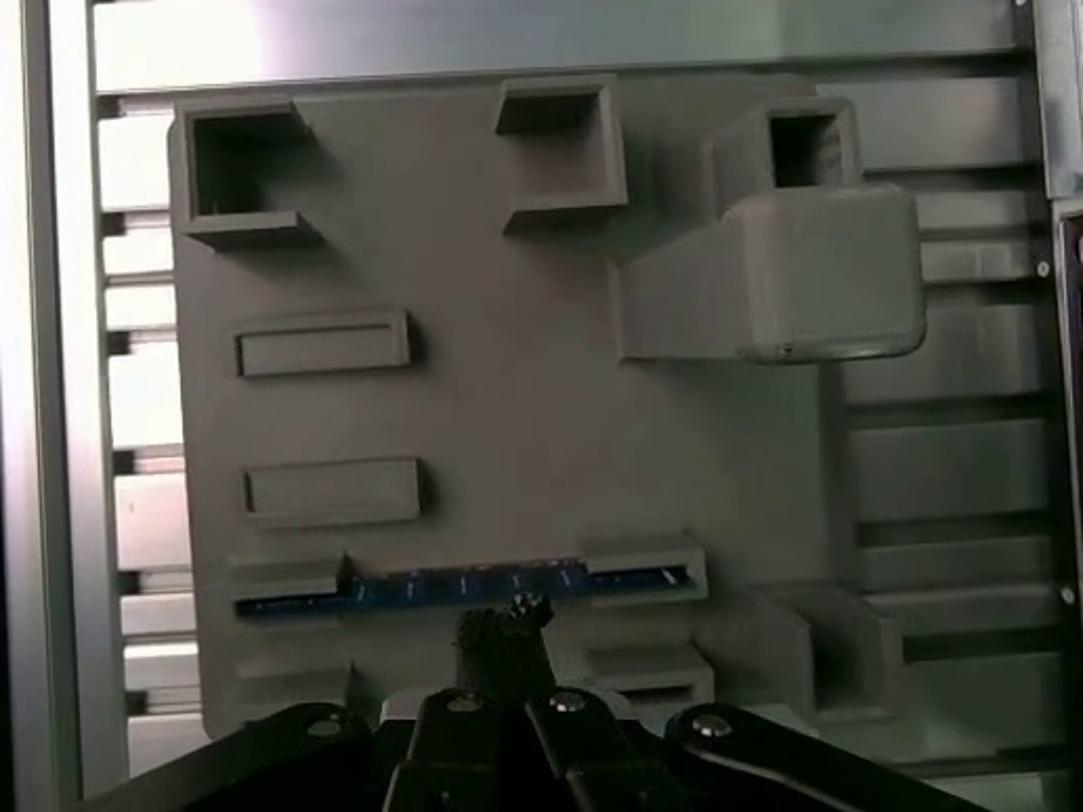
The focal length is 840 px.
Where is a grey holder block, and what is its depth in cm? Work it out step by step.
Pixel: (807, 275)
Endpoints: (760, 193), (773, 362)
Size in the image = √((773 - 760)² + (362 - 193)²) = 169 px
Actual size ≈ 2.8 cm
Distance from the camera = focal length × actual size / size in the image = 840 × 2.8 / 169 = 13.9 cm
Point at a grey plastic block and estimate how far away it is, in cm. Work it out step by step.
Pixel: (338, 340)
Endpoints: (236, 350), (408, 336)
Size in the image = √((408 - 236)² + (350 - 336)²) = 173 px
Actual size ≈ 5.4 cm
Distance from the camera = focal length × actual size / size in the image = 840 × 5.4 / 173 = 26.2 cm
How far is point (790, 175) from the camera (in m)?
0.266
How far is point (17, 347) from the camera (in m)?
0.274
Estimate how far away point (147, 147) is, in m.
0.278
